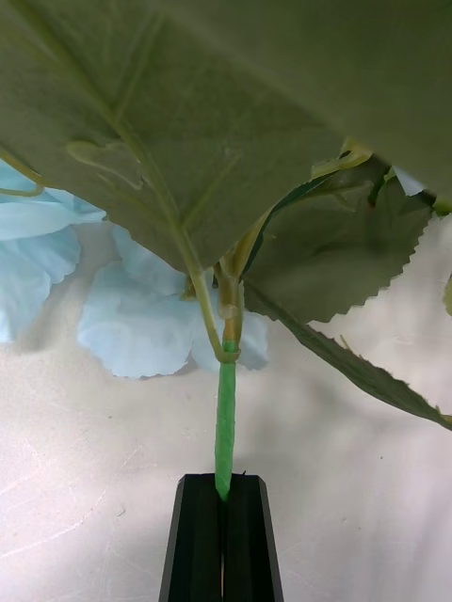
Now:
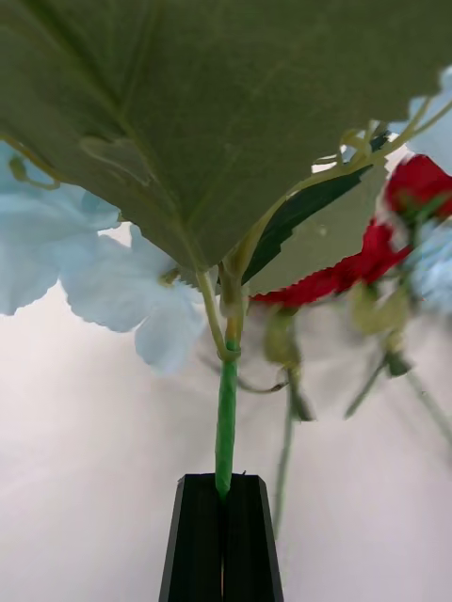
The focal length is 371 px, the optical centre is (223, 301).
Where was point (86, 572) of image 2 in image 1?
out of view
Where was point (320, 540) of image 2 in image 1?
out of view
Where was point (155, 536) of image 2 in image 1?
out of view
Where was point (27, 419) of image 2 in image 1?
out of view
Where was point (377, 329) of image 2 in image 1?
out of view
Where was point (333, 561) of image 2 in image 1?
out of view
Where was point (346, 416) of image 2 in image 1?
out of view
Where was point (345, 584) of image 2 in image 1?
out of view
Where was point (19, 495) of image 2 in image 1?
out of view
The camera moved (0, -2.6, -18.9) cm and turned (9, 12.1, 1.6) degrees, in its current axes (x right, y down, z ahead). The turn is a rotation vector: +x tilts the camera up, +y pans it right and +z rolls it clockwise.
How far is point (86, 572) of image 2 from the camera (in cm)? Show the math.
Match in image 1: out of view, so can't triangulate
Depth: about 25.3 cm
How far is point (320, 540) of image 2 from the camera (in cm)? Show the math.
Match in image 1: out of view, so can't triangulate
Depth: about 32.3 cm
